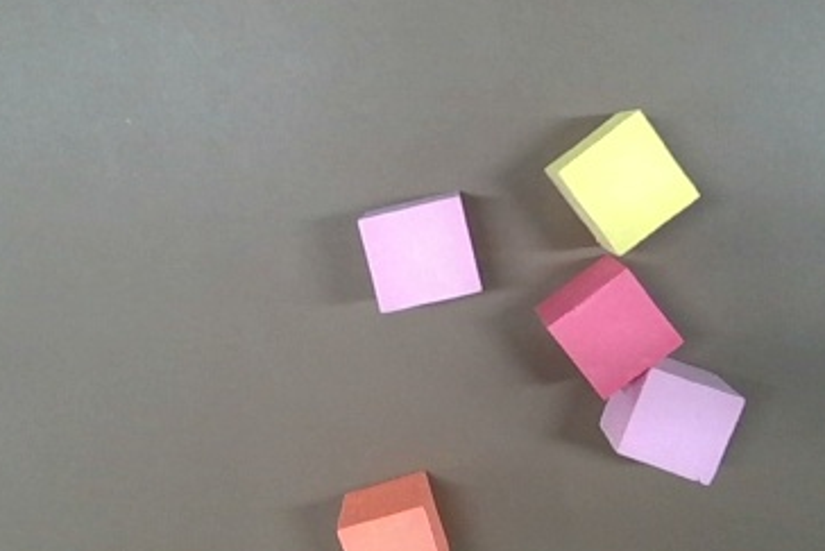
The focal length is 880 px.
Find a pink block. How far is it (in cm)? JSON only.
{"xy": [606, 323], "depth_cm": 53.6}
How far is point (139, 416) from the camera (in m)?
0.621
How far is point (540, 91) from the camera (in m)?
0.570
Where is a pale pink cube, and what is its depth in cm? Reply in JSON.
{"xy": [672, 420], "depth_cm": 54.3}
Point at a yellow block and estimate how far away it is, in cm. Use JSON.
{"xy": [622, 180], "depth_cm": 51.9}
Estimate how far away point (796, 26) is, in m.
0.556
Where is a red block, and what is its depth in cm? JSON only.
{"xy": [390, 531], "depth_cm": 56.7}
